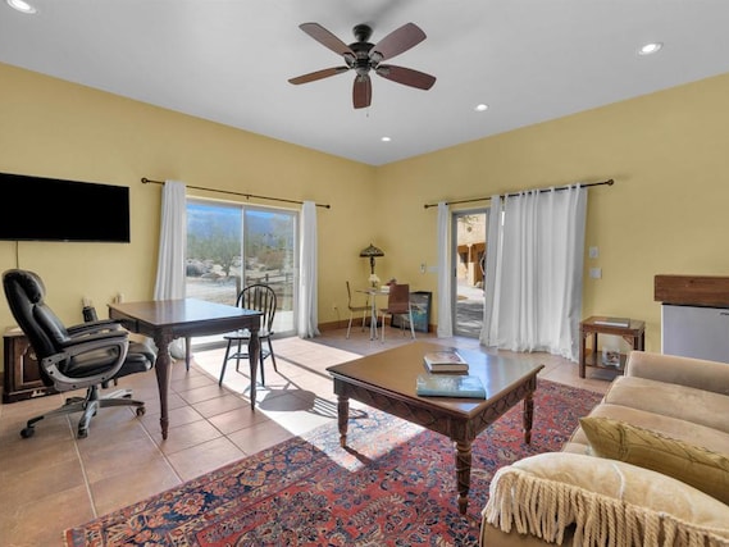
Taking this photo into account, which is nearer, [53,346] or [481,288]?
[53,346]

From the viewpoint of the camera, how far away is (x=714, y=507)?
0.72 meters

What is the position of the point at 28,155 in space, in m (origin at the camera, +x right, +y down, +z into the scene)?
(-3.15, -1.11, 3.41)

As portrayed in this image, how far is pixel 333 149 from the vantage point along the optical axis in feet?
18.2

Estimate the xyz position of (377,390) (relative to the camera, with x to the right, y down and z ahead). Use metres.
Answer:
(0.07, 0.63, 1.88)

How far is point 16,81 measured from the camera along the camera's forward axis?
10.9ft

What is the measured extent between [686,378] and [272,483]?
2424 millimetres

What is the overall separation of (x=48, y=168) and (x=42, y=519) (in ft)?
10.7

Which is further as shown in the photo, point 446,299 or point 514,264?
point 446,299

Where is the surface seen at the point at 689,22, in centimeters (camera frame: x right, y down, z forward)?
(239, -184, 248)

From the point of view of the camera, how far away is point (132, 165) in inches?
156

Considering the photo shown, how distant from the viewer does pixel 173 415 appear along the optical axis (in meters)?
2.69

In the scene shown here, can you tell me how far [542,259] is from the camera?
4288 millimetres

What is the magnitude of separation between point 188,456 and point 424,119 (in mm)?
4152

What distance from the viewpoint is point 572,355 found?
157 inches

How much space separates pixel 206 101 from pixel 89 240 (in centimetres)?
191

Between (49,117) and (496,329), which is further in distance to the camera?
(496,329)

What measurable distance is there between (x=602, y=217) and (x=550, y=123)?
1.34m

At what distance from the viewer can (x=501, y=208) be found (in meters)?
4.67

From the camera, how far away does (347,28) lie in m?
2.69

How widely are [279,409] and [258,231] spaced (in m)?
3.01

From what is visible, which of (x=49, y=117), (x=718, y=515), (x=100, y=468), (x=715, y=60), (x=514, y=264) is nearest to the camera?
(x=718, y=515)

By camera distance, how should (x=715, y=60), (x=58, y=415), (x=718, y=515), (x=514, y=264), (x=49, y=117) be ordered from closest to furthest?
(x=718, y=515) → (x=58, y=415) → (x=715, y=60) → (x=49, y=117) → (x=514, y=264)
